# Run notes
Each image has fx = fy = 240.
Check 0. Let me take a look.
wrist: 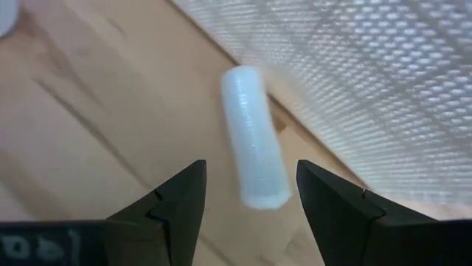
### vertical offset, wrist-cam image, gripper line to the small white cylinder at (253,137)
0.008 m up.

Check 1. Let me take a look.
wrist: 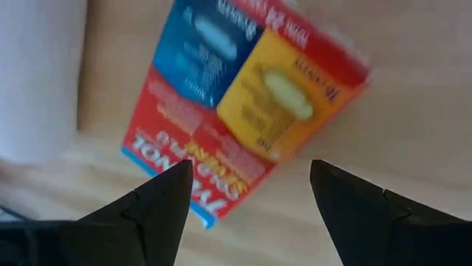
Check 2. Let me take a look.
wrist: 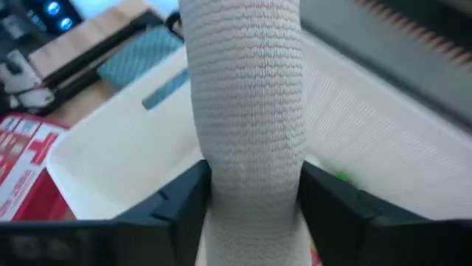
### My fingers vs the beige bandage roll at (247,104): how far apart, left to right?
0.006 m to the left.

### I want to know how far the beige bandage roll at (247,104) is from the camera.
0.086 m.

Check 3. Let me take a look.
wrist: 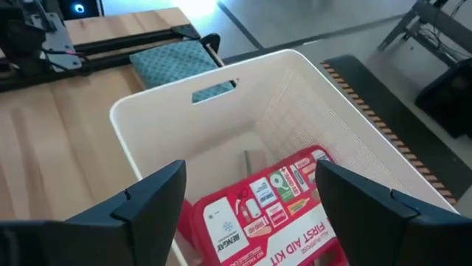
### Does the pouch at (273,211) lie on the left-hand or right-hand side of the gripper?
Right.

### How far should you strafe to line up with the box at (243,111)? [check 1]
0.007 m to the left.

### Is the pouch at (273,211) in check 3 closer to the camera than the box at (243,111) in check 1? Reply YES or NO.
NO.

